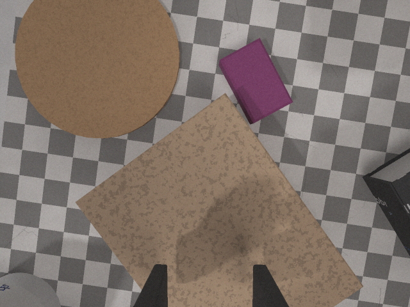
Operator: How far is the point at (296, 142) from where the picture was taken in meters?
Robot: 0.185 meters
Operator: Let me know how far beyond the point at (144, 227) the block at (255, 81) sits along the viewing direction. (Unit: meters)
Robot: 0.024 meters
Operator: Estimate depth: the box at (216, 218). (Unit: meters)
Robot: 0.143 meters
Operator: So how far away from us is the coaster at (97, 63) in this picture in meters?
Robot: 0.179 meters
Operator: Depth reading at the point at (37, 301) in meters?
Robot: 0.176 meters
Operator: How far is it from the coaster at (97, 63) over to the point at (144, 227) in meters?
Robot: 0.106 meters
Operator: Is the point at (26, 258) farther from the camera than the point at (333, 277), or is it the other way around?
Robot: the point at (26, 258)
Operator: Tell me if the point at (1, 267) is nearer to the camera than 0.4 meters. (yes/no)
Robot: yes
